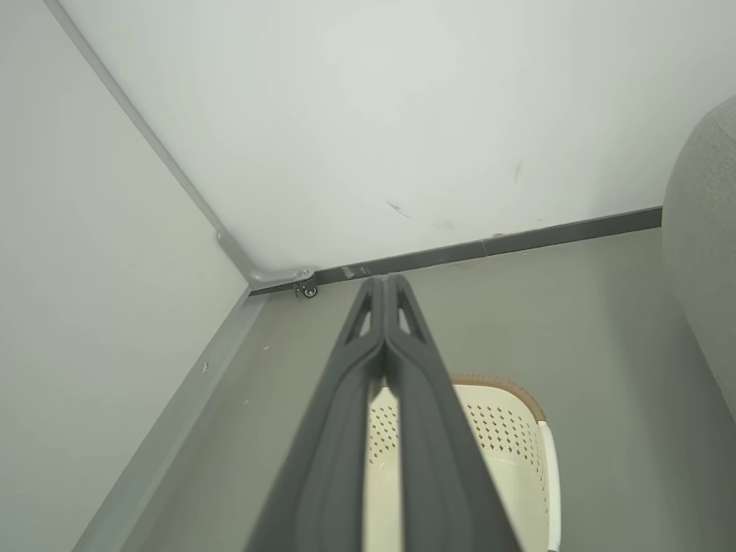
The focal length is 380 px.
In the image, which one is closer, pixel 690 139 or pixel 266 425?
pixel 690 139

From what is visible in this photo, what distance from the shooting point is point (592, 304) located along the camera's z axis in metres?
0.681

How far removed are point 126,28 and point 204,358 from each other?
0.739 metres

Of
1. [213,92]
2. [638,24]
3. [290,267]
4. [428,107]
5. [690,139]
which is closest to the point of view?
[690,139]

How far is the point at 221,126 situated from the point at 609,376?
895 mm

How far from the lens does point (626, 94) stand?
0.618 metres

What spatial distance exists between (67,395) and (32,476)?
134mm

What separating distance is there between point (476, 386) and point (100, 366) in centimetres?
69.7

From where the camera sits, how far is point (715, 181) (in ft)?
1.193

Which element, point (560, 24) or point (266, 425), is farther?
point (266, 425)

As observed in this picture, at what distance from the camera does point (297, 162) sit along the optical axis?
0.862 metres

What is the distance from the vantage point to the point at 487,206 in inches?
32.23

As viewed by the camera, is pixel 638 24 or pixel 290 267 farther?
pixel 290 267

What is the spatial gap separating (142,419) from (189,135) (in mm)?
642

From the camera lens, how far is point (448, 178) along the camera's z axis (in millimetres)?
798

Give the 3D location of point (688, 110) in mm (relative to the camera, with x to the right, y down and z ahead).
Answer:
(525, -271, 610)

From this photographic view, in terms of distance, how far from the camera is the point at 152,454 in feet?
2.563

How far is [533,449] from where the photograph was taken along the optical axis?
465 mm

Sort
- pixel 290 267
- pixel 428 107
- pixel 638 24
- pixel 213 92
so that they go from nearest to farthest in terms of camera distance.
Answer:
1. pixel 638 24
2. pixel 428 107
3. pixel 213 92
4. pixel 290 267

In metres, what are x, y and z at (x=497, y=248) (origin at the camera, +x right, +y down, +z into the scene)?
(0.299, -0.063, 0.881)

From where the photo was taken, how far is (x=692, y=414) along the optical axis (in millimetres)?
490

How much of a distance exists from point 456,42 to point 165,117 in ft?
2.172

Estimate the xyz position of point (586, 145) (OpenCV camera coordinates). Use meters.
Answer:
(0.396, -0.238, 0.688)
